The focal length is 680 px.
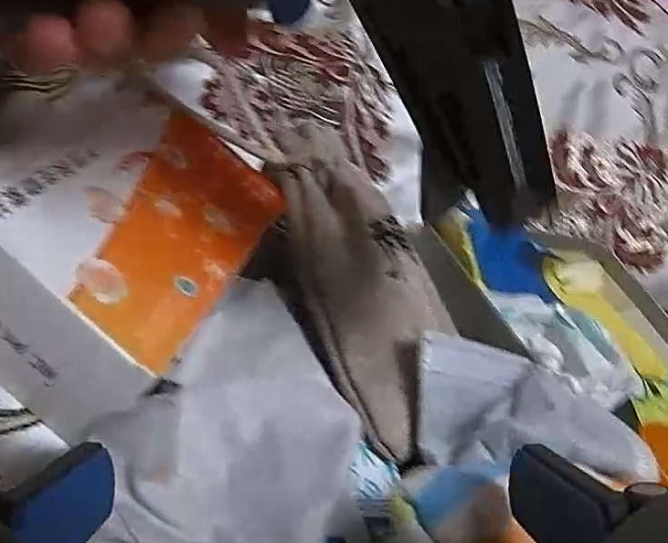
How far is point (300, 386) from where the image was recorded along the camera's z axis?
0.681 feet

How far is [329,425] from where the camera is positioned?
0.199 metres

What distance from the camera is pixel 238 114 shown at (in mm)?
354

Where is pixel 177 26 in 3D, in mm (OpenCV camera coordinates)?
(-38, -60, 155)

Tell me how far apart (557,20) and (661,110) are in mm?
134

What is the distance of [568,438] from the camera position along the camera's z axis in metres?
0.205

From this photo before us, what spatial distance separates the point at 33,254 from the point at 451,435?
14.3 cm

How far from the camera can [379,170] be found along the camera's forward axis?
42.5cm

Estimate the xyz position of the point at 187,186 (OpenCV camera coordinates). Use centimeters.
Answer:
(-4.8, -2.8, 22.0)

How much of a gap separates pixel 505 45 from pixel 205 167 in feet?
0.410

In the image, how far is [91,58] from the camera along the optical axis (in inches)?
5.69

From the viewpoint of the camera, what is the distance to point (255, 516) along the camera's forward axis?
174 mm

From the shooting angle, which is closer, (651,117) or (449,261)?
(449,261)

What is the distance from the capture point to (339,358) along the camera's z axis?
0.226m

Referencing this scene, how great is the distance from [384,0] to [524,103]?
0.042m

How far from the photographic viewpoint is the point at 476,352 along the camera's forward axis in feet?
0.811

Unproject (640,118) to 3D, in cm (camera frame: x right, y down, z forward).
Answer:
(29.1, -14.6, 58.8)

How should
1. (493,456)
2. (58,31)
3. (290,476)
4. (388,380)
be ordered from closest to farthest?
(58,31) → (290,476) → (493,456) → (388,380)

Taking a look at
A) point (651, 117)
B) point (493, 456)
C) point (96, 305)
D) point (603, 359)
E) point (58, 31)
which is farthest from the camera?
point (651, 117)

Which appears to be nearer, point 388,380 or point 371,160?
point 388,380

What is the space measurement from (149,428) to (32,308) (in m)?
0.043

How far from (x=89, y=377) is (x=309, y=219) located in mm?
115

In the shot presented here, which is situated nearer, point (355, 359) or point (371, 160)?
point (355, 359)
